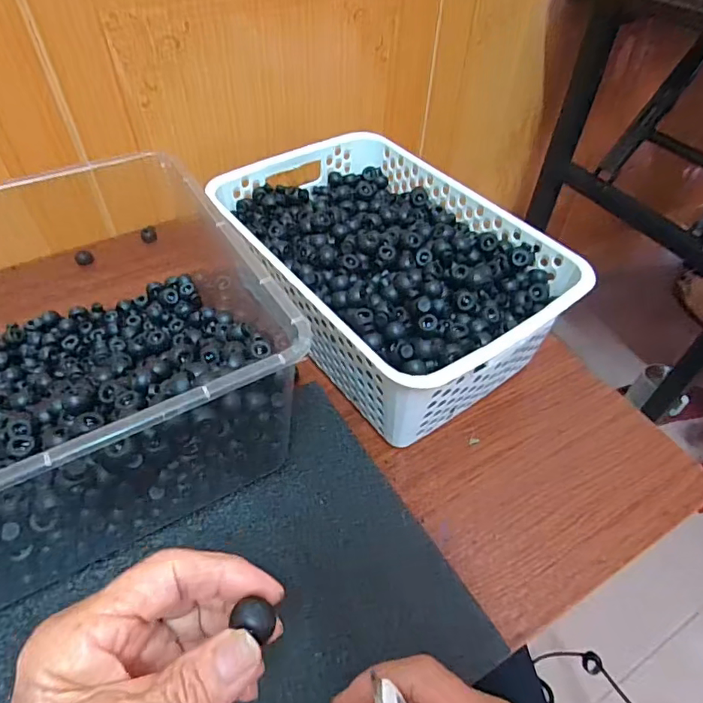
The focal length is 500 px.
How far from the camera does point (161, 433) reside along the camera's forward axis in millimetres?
288

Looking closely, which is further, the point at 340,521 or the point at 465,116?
the point at 465,116

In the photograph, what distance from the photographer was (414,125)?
71.7cm

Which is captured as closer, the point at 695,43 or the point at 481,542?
the point at 481,542

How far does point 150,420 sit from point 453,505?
0.24m

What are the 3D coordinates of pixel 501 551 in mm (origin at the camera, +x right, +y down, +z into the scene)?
(110, 147, 368)

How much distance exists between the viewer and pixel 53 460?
0.774ft

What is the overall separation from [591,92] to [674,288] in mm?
790

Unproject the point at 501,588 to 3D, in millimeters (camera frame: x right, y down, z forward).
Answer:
(105, 166, 351)

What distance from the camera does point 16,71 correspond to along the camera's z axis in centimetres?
45.6

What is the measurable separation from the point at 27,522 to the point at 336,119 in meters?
0.56

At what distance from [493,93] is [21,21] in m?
0.61

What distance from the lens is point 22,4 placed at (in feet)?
1.40

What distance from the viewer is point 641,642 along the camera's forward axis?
0.78m

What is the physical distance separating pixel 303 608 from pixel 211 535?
0.273 feet

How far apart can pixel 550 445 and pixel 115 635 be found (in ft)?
1.17

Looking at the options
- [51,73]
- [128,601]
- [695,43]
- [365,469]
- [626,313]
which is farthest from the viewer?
[626,313]

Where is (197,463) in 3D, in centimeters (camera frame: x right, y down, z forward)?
(-9.9, 7.2, 32.3)

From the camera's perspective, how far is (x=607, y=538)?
14.85 inches

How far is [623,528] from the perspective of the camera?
384 mm

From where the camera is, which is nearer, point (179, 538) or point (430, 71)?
point (179, 538)

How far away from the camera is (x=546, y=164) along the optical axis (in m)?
0.81

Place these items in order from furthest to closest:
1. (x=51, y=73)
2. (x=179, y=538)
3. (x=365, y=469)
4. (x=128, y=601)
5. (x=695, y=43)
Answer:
(x=695, y=43) > (x=51, y=73) > (x=365, y=469) > (x=179, y=538) > (x=128, y=601)
